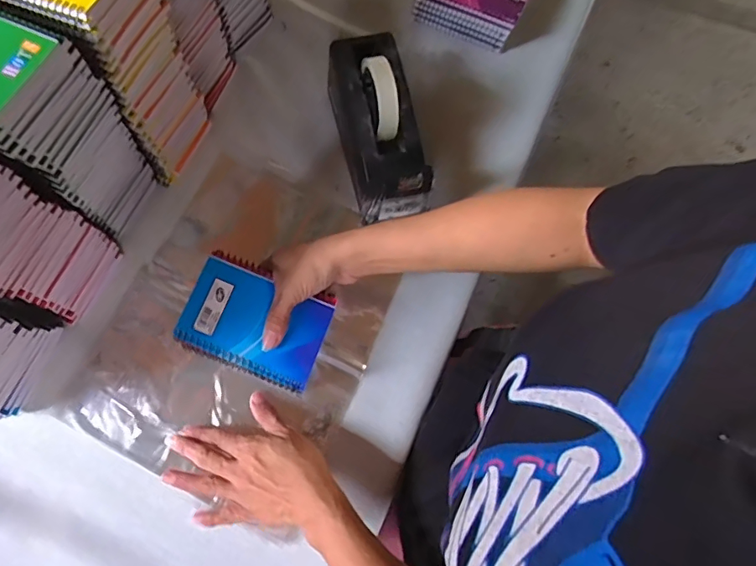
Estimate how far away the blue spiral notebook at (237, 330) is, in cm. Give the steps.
Endpoints: (189, 295), (321, 347)
Physical size ≈ 13.3 cm
Apparent size = √((321 − 189)² + (347 − 295)²) = 142 px
Focal length ≈ 490 px
Distance = focal length × physical size / apparent size = 490 × 13.3 / 142 = 45.9 cm
